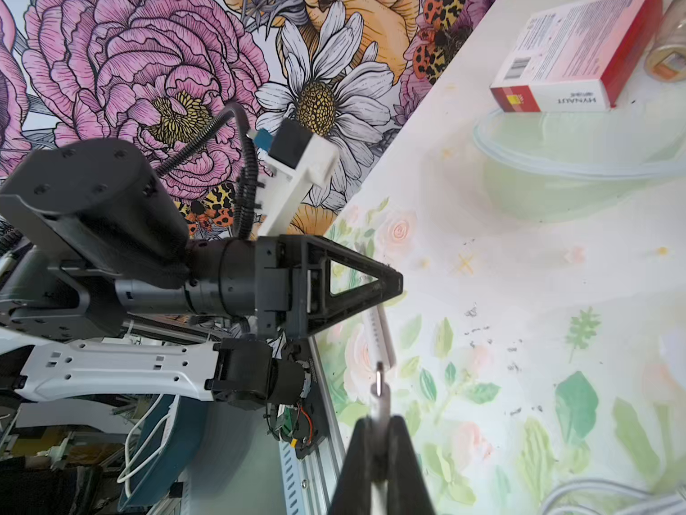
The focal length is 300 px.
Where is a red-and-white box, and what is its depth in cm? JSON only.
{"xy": [568, 67], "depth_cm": 32.0}
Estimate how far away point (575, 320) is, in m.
0.27
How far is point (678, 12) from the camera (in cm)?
26.1
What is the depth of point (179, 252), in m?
0.21
